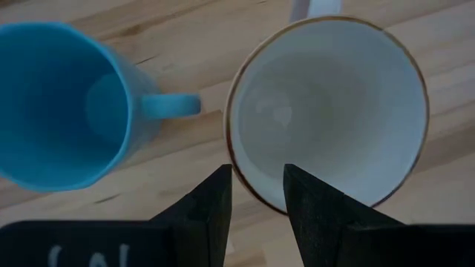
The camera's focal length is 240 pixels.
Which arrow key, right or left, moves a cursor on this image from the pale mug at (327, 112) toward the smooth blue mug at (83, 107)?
left
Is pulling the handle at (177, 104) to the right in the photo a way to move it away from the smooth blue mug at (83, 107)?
yes
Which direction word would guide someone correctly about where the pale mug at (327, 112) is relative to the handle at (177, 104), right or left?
right
